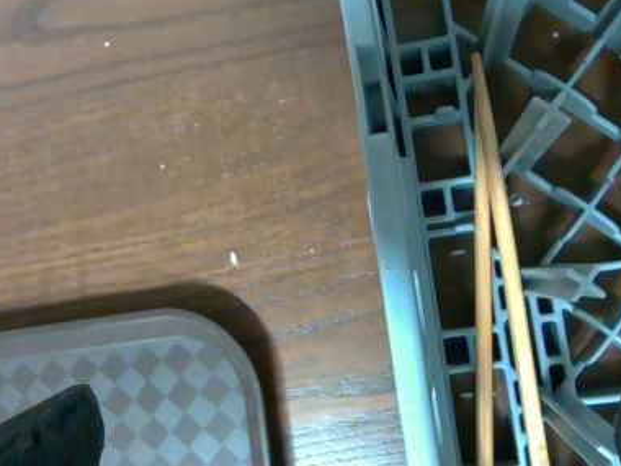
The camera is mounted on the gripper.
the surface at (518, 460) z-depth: 22 centimeters.
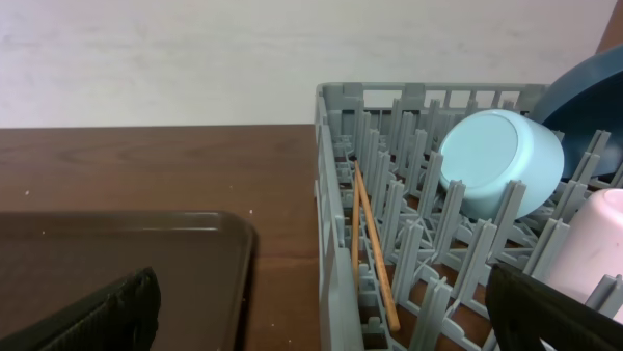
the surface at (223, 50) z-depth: 54 centimeters.
